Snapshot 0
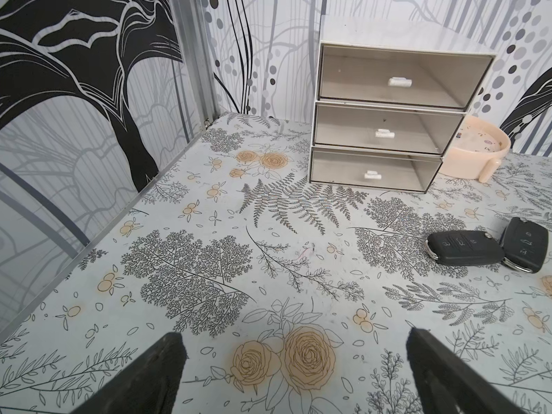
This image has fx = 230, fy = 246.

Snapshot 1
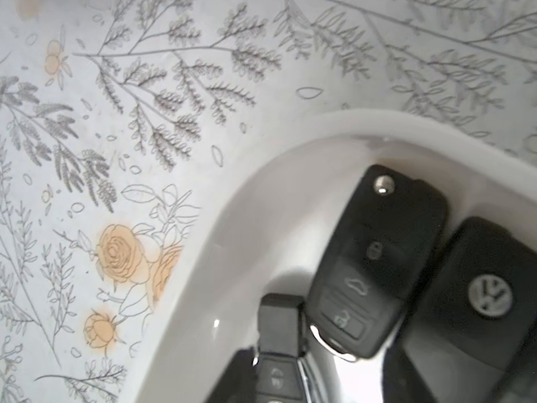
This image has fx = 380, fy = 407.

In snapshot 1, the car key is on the right.
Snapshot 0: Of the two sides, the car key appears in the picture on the right.
